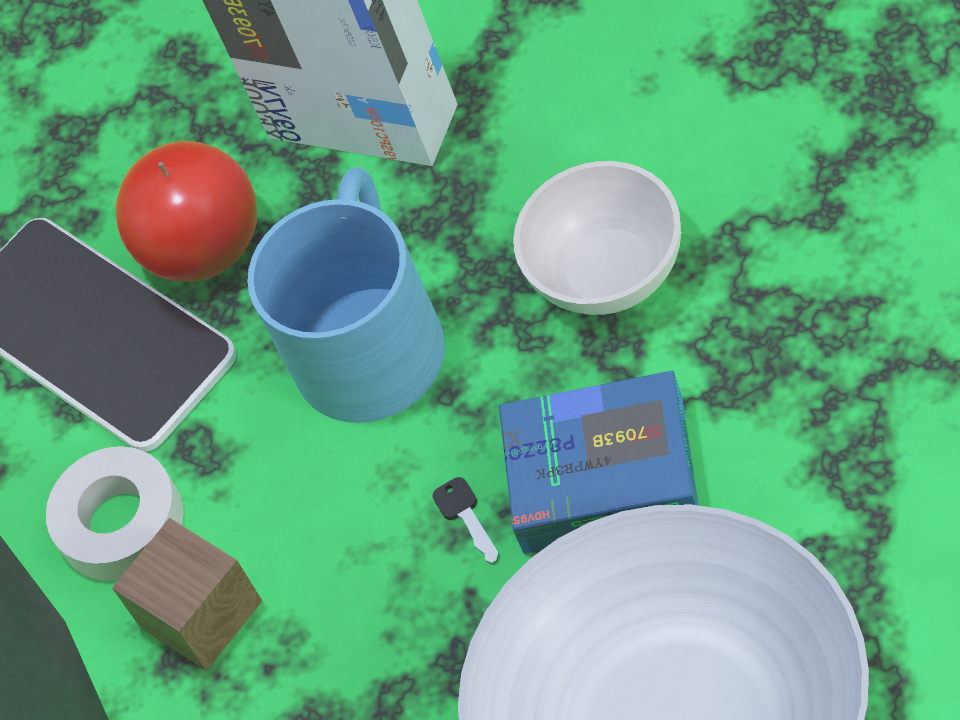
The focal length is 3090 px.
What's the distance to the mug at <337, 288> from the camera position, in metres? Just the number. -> 1.55
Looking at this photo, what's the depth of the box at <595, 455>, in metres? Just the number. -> 1.45
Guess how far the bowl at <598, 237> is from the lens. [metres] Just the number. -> 1.54
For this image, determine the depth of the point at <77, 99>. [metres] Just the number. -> 1.67
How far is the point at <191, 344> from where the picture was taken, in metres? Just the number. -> 1.56
